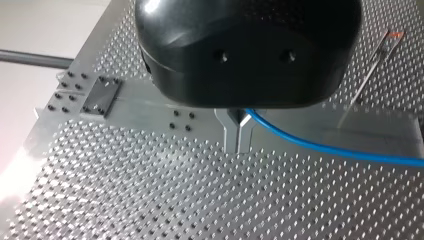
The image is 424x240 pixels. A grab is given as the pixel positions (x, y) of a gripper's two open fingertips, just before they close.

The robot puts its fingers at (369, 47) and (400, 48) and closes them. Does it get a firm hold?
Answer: Yes

